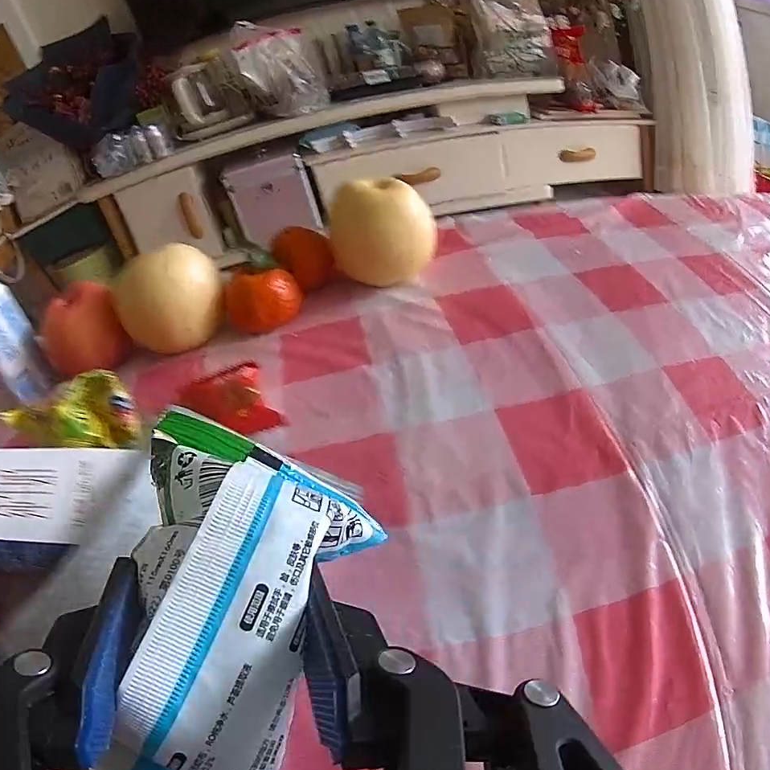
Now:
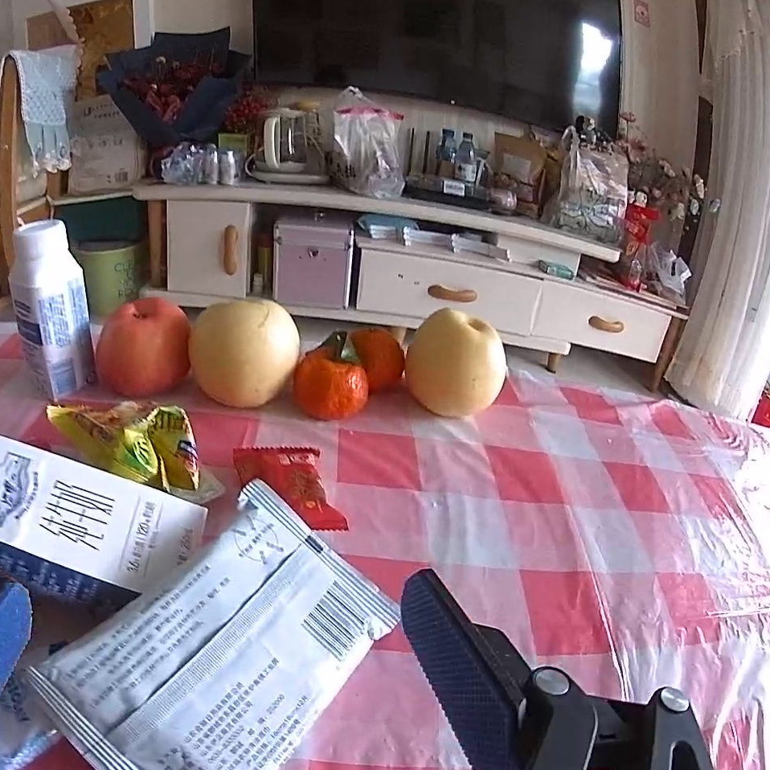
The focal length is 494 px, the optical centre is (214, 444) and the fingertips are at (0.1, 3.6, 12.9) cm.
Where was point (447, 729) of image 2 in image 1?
[434, 601]
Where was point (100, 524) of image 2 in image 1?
[44, 495]
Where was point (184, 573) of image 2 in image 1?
[111, 515]
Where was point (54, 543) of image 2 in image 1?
[6, 524]
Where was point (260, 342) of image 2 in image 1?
[169, 283]
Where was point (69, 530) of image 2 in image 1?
[18, 509]
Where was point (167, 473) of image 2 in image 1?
[112, 432]
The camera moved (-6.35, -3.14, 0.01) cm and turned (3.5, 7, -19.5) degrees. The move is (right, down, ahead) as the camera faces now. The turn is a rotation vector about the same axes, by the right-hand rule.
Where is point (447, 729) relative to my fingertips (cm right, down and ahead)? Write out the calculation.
In image 1: (434, 601)
Lens distortion: too large to triangulate
Depth by eye ≈ 17.0 cm
Right of the camera ≈ 10.1 cm
Down from the camera ≈ 12.3 cm
From the fingertips = (right, down, depth) − fingertips = (10.1, 12.3, 17.0) − (0.1, 3.6, 12.9) = (10.0, 8.7, 4.1) cm
If I closed now, would that point be between the fingertips? no
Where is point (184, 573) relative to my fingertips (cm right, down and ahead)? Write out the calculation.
In image 1: (111, 515)
Lens distortion: small
With the camera's turn undone = (111, 515) rotated by (-3.5, -7, 19.5) degrees = (22, 498)
Parallax in x = 22 − 184 = -162 px
Pixels from centre = 22 − 214 = -192 px
Depth = (focal length × move right − pixels from centre × move ahead) / parallax = (494 × (-6.35) − (-192) × 0.01) / (-162) = (-3136.9 − (-1.92)) / (-162) = -3134.98 / (-162) = 19.4 cm
Right of the camera = (x − centre x) × depth / focal length = (184 − 214) × 19.4 / 494 = -1.2 cm
Down from the camera = (y − centre y) × depth / focal length = (573 − 444) × 19.4 / 494 = 5.1 cm
From the fingertips = (right, down, depth) − fingertips = (-1.2, 5.1, 19.4) − (0.1, 3.6, 12.9) = (-1.3, 1.5, 6.5) cm
If I closed now, would that point be between the fingertips? no
